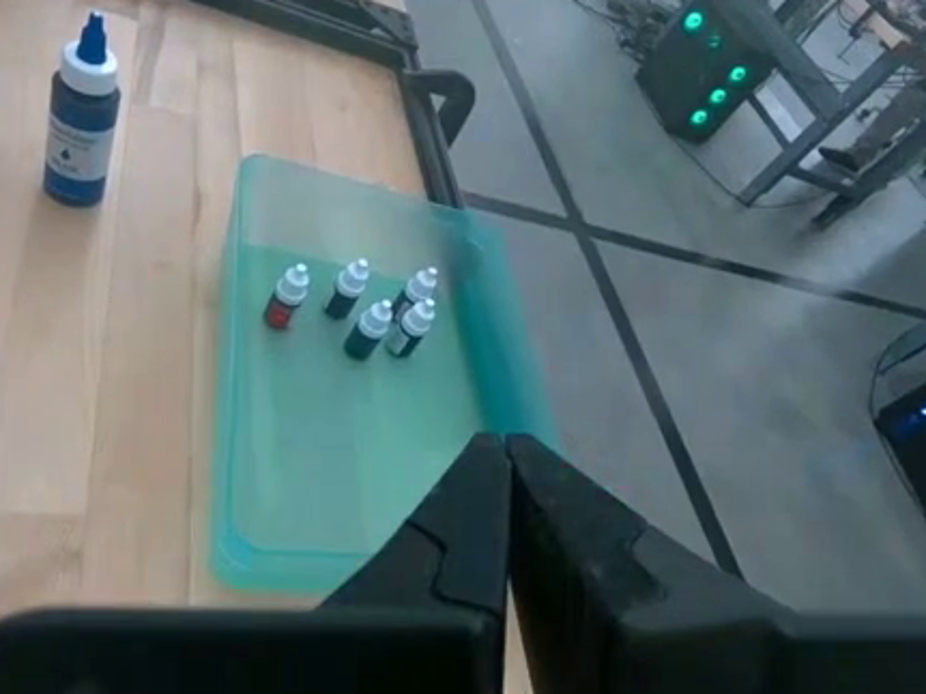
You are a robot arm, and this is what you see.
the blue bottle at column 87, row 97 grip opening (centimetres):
3.4
